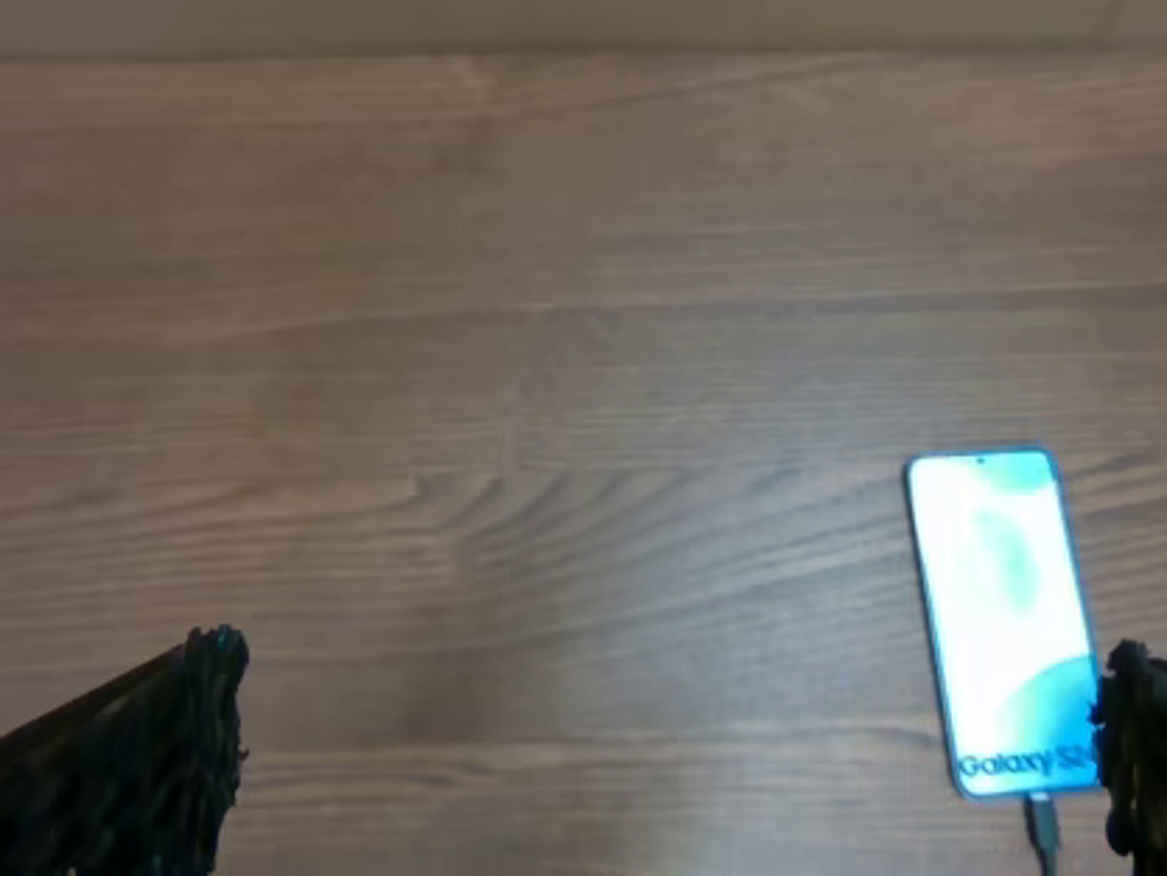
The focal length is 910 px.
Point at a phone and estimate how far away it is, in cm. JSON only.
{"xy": [986, 496], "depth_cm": 45.0}
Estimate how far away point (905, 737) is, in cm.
41.9
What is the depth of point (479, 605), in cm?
43.0
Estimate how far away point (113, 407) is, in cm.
45.3
